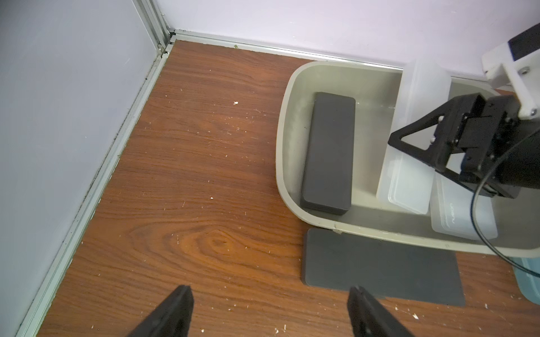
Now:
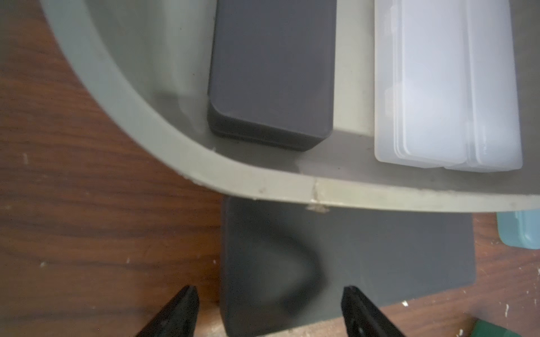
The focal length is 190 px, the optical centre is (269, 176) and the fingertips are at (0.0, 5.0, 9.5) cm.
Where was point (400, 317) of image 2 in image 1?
[411, 325]
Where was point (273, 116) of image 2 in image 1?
[325, 201]
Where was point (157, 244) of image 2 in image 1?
[279, 247]
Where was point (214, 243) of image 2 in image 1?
[300, 252]
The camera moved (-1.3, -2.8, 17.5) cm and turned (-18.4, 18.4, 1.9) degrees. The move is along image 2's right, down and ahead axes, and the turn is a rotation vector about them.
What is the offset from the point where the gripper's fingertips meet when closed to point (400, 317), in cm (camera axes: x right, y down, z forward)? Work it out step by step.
Match in image 1: (411, 325)
Lens distortion: small
Corrected for the turn = (411, 325) rotated by (18.4, -18.4, -1.9) degrees = (321, 228)
Disparity in y = 228 - 317 = -89 px
Pixels from centre = 228 - 176 = 52 px
Depth = (focal length × move down - pixels from centre × move ahead) / disparity = (190 × (-2.8) - 52 × 17.5) / (-89) = (-532 - 910) / (-89) = -1442 / (-89) = 16.2 cm
Right of the camera ≈ 11.3 cm
Down from the camera ≈ 11.3 cm
From the fingertips = (right, down, depth) - fingertips = (11.3, 11.3, 16.2) - (0.0, 5.0, 9.5) = (11.3, 6.3, 6.7) cm
Would closing now pinch that exact spot? no
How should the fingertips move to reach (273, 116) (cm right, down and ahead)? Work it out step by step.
Match in image 1: (325, 201)
Lens distortion: small, but non-square pixels can throw off triangulation
Estimated depth ≈ 9.7 cm
Right of the camera ≈ 0.2 cm
Down from the camera ≈ -2.9 cm
From the fingertips = (right, down, depth) - fingertips = (0.2, -2.9, 9.7) - (0.0, 5.0, 9.5) = (0.2, -7.9, 0.2) cm
Would closing now pinch that exact spot? no
